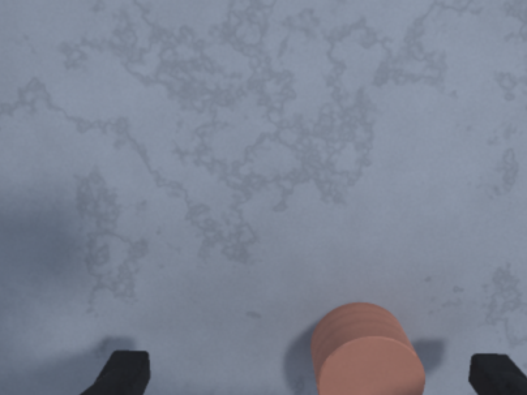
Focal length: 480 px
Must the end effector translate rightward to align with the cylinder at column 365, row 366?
Yes

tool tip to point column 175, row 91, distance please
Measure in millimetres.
Roughly 81 mm

